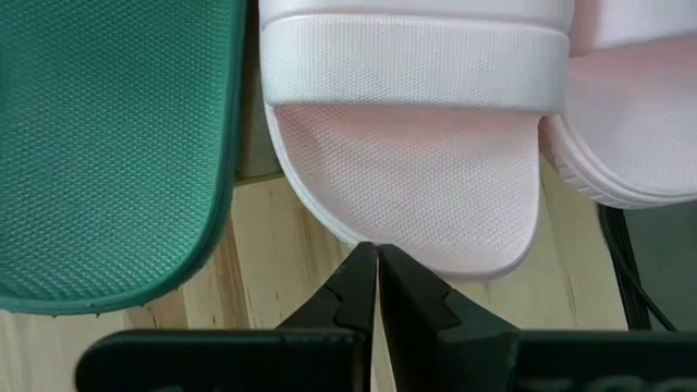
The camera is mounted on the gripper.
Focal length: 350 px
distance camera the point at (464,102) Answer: 0.100 metres
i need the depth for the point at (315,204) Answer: 0.116 metres
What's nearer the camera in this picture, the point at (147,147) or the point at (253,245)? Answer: the point at (147,147)
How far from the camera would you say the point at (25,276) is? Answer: 0.118 metres
